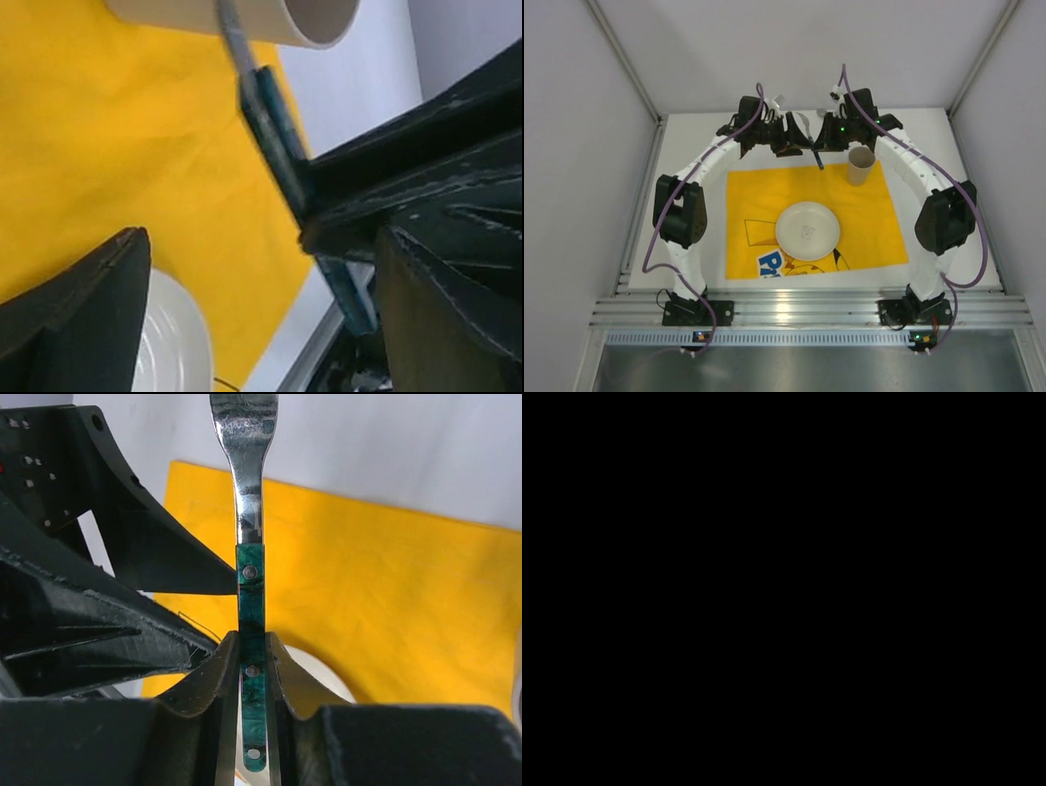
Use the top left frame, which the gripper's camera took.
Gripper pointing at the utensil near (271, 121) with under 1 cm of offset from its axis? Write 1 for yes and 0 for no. 0
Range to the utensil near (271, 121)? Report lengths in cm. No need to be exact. 13 cm
